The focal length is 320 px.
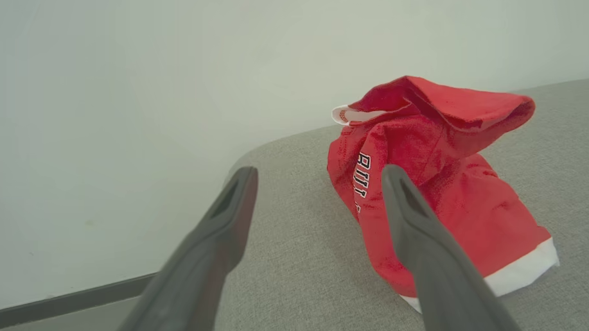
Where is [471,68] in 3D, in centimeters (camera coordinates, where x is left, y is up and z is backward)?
(-31.9, 17.7, -53.1)

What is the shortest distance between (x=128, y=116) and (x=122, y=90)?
41mm

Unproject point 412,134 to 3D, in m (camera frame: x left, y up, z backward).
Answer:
(-0.082, 0.022, -0.211)

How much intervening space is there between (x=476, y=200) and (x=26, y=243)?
0.715 meters

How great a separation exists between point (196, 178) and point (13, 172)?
268 millimetres

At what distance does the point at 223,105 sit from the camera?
1.673 feet

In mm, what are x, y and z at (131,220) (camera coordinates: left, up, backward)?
(290, -99, -594)

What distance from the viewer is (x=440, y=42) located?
50.2cm

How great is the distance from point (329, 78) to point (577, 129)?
1.168 ft

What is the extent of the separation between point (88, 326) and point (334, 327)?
64.2 cm

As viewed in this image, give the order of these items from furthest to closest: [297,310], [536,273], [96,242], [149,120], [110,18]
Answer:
[96,242]
[149,120]
[110,18]
[297,310]
[536,273]

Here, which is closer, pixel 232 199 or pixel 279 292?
pixel 232 199

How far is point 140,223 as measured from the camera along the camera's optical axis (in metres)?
0.602

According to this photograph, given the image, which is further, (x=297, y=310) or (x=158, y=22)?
(x=158, y=22)

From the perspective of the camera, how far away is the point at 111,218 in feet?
1.922

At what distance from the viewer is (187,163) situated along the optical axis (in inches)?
21.80

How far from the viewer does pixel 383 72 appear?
0.517 metres

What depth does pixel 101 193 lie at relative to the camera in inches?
21.96

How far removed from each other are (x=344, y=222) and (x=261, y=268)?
0.087m

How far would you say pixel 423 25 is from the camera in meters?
0.484

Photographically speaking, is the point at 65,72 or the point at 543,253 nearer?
the point at 543,253

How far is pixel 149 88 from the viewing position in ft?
1.582

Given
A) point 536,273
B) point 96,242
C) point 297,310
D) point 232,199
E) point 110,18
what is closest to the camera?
point 232,199
